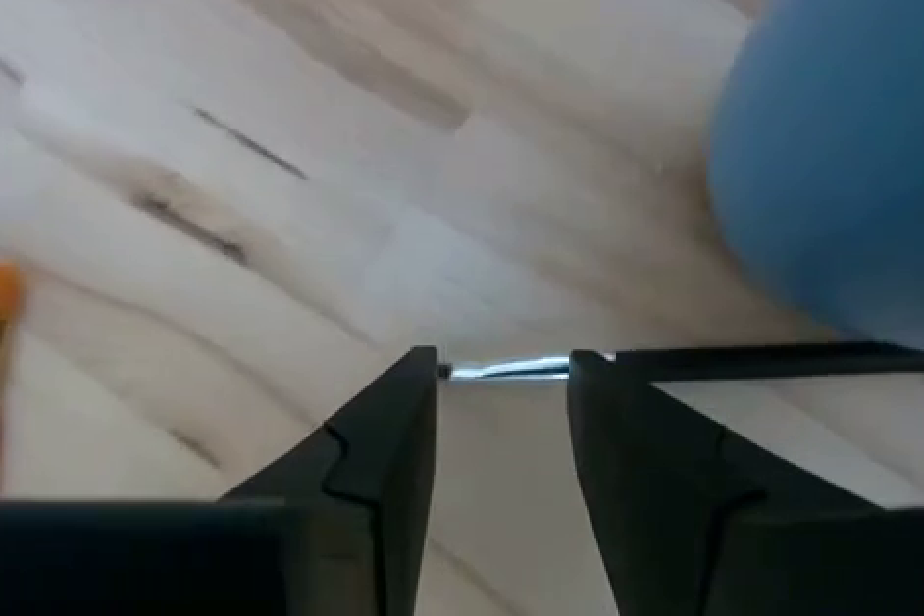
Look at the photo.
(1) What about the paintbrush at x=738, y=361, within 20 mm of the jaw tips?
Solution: no
